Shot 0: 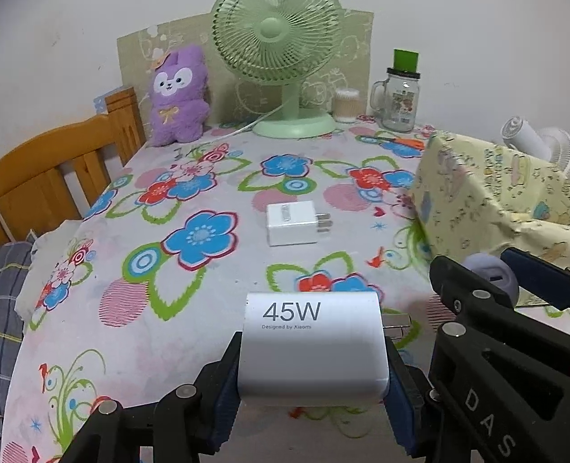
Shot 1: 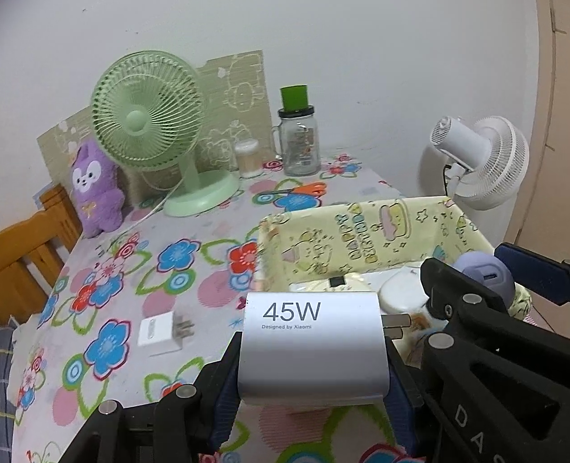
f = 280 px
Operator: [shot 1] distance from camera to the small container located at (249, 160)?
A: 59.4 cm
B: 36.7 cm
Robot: A
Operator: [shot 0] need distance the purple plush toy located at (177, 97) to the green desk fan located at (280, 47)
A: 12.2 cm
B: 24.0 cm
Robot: B
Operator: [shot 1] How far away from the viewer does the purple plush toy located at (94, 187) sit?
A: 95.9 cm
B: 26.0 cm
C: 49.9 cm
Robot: C
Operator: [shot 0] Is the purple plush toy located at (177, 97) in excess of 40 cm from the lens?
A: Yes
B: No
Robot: A
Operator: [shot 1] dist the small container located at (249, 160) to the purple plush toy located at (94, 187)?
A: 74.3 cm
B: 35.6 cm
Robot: B
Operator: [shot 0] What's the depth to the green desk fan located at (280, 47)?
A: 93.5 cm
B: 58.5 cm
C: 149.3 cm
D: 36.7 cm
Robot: D
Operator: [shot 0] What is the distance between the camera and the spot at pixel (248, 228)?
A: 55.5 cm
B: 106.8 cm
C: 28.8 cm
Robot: C
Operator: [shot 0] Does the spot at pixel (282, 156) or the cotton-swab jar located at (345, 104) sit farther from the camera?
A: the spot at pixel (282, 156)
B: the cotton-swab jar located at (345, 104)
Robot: B
